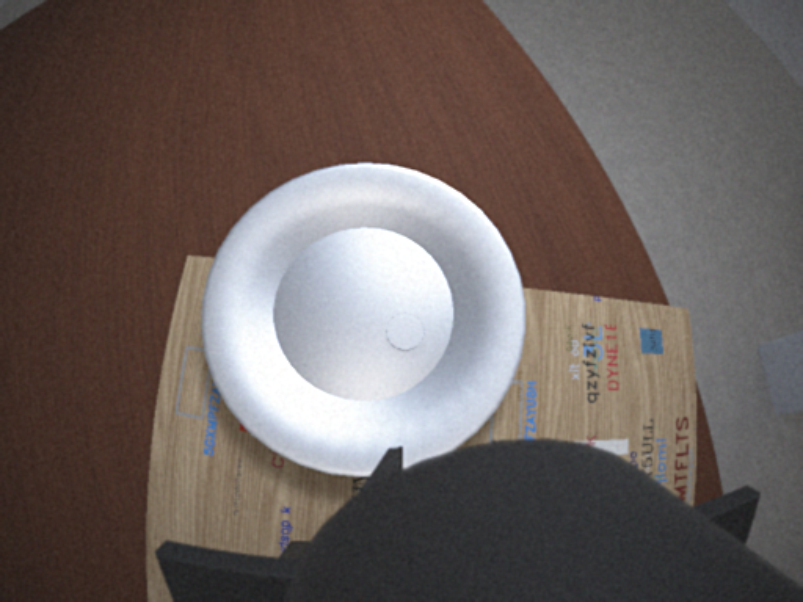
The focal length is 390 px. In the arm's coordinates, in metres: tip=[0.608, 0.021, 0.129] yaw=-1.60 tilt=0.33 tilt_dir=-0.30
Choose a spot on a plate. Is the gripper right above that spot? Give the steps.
Plate: pixel (337, 304)
Where the gripper would land: (419, 441)
Offset right in the image: about -0.047 m
Offset up in the image: about 0.088 m
Image right, in the arm's axes = (cos(yaw), sin(yaw)) = (cos(-1.60), sin(-1.60)) = (-0.029, -1.000)
Image up, in the arm's axes = (-sin(yaw), cos(yaw)) = (1.000, -0.029)
Move = offset right * image right + offset up * image up = -0.047 * (-0.029, -1.000) + 0.088 * (1.000, -0.029) = (0.089, 0.044) m
Goal = tip + move = (0.608, 0.021) + (0.089, 0.044) = (0.697, 0.065) m
Length of the move = sqrt(0.089^2 + 0.044^2) = 0.099 m
Lined up (within 0.02 m)? 0.099 >= 0.02, so no
